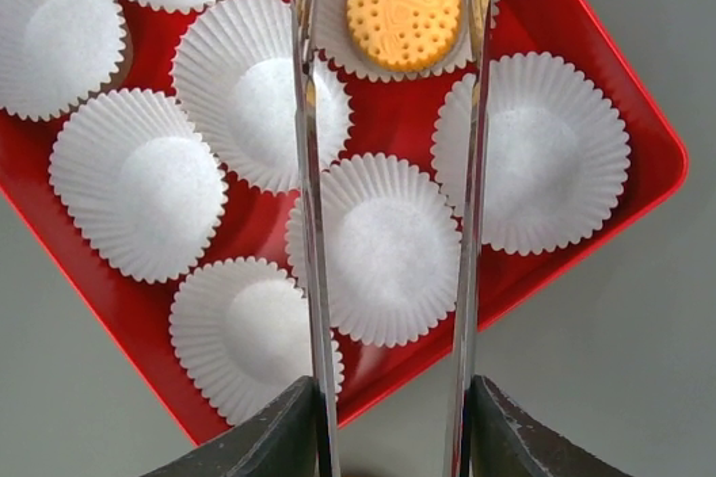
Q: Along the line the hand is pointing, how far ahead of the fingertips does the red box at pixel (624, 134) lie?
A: ~3.9 in
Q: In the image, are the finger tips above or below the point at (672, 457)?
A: Above
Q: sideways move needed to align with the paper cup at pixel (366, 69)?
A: Left: 0.5 in
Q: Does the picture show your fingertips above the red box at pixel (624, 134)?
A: No
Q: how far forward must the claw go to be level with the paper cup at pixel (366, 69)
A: ~5.4 in
